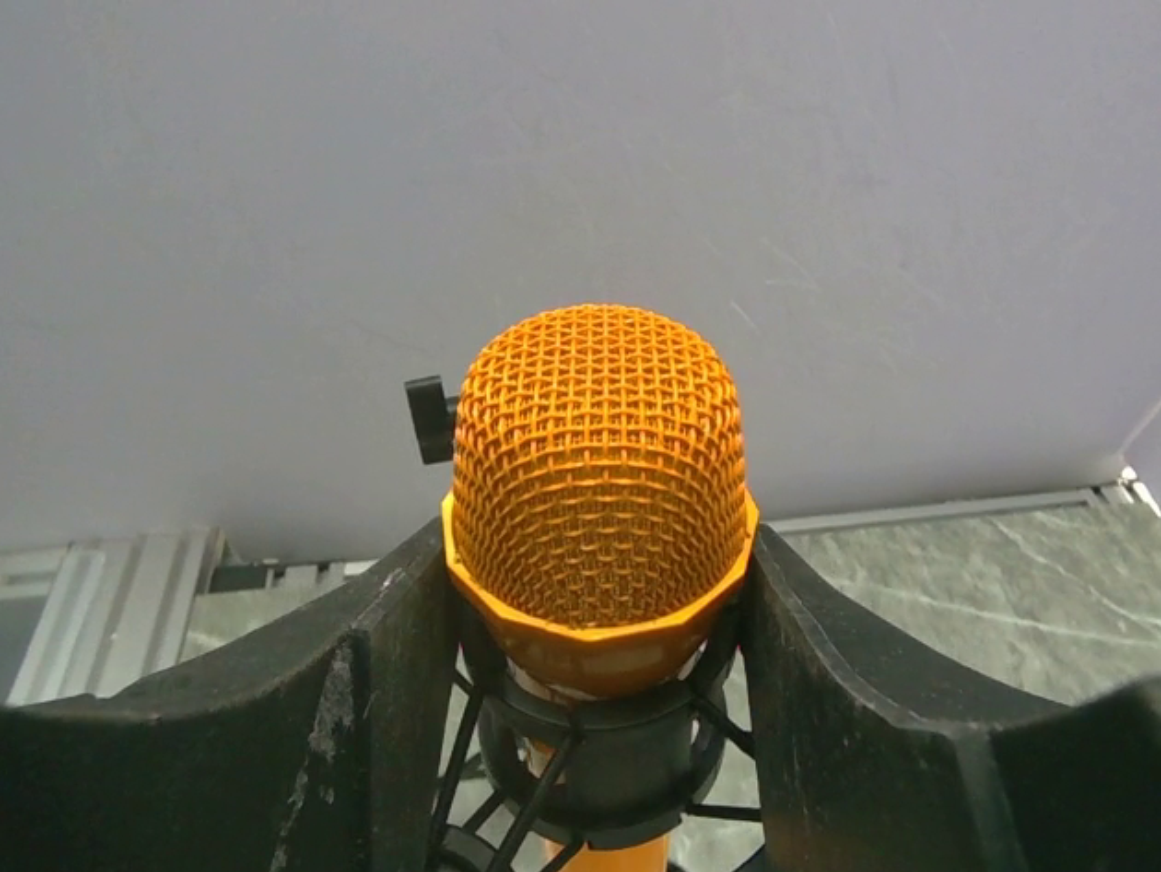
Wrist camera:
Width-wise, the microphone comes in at 5 centimetres.
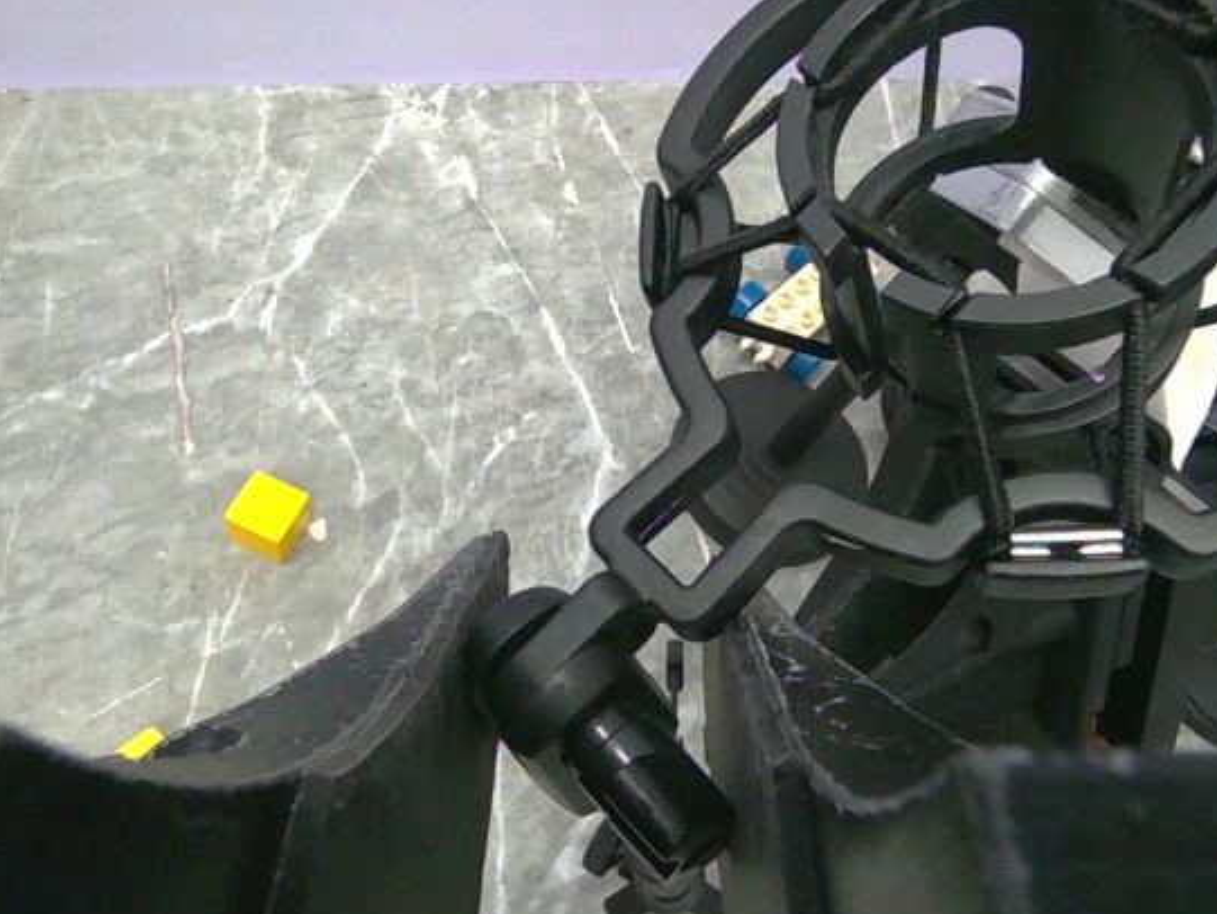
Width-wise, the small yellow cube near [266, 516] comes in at 3 centimetres.
